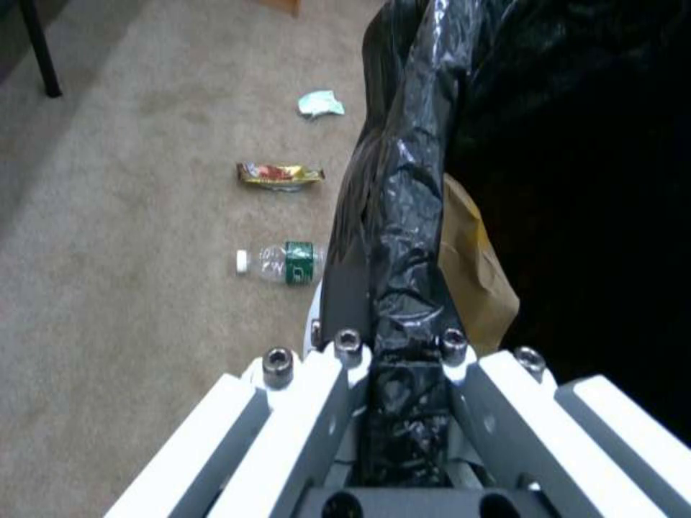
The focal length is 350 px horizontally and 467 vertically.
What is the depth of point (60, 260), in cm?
58.5
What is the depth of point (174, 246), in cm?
66.2
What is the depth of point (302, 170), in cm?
83.2
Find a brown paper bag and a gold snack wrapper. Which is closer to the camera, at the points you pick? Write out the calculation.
Brown paper bag: at (486, 301), depth ≈ 19.4 cm
Gold snack wrapper: at (270, 177), depth ≈ 79.7 cm
Comparison: 19.4 < 79.7
Answer: brown paper bag
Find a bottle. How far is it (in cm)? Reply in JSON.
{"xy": [296, 261], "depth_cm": 66.2}
